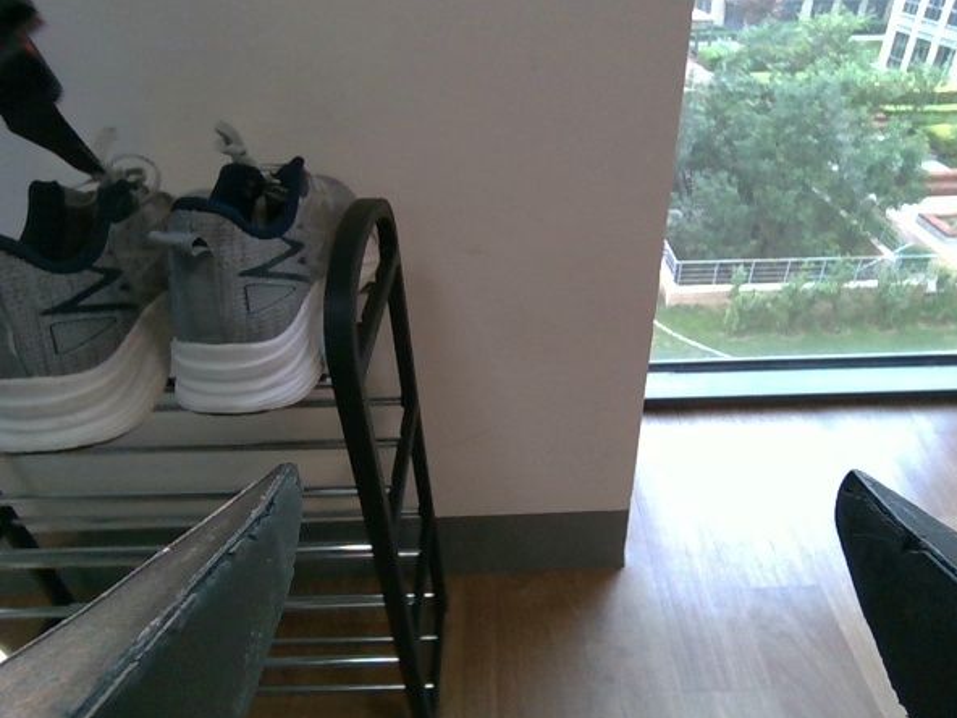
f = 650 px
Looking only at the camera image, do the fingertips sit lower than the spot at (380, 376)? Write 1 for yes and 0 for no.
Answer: 1
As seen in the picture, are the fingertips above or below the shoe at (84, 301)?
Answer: below
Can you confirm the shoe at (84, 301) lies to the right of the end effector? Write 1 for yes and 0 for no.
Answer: 0
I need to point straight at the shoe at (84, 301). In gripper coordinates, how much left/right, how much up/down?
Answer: left: 23.6 centimeters; down: 8.0 centimeters
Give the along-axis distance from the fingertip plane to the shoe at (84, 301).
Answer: 22.4 centimeters
